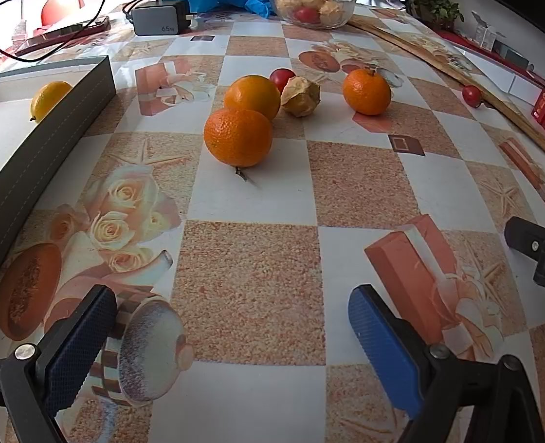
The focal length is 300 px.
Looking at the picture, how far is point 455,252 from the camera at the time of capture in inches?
5.49

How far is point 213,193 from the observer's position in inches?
5.82

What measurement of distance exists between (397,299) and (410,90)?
215mm

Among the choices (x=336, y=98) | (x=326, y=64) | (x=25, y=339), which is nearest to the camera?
(x=25, y=339)

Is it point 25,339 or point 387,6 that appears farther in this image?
point 387,6

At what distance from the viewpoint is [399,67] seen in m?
0.279

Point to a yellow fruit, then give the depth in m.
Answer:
(50, 99), 0.151 m

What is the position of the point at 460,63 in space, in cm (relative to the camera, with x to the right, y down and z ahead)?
(28.4, -22.0, 32.8)

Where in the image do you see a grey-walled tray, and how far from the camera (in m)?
[10,186], 0.107 m

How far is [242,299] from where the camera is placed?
117mm

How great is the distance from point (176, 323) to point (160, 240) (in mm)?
40

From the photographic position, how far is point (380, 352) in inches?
3.43

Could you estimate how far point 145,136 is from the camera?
17.0 cm

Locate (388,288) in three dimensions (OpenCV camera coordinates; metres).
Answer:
(0.053, 0.030, 0.125)

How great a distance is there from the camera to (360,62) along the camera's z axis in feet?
0.886

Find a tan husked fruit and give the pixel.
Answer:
(301, 96)

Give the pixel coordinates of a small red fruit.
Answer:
(281, 76)

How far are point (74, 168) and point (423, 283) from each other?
7.90 inches

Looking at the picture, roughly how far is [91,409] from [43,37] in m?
0.519

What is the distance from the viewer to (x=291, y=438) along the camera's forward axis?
86 millimetres
